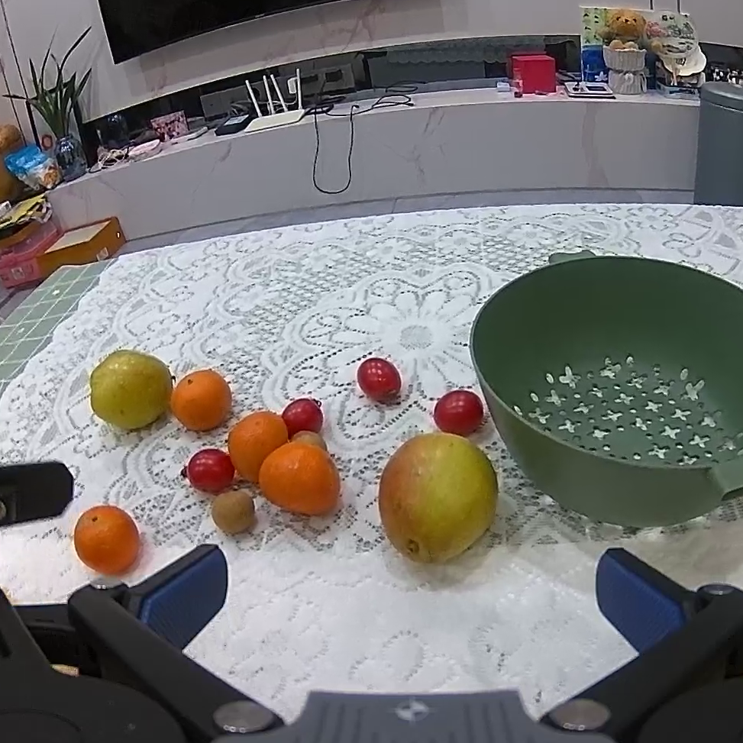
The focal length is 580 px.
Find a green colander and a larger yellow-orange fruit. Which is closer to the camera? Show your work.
Green colander: at (644, 392), depth ≈ 38.5 cm
Larger yellow-orange fruit: at (437, 486), depth ≈ 28.2 cm
Depths: 28.2 < 38.5
Answer: larger yellow-orange fruit
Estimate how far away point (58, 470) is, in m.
0.158
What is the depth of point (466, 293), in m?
0.512
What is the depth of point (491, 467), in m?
0.297
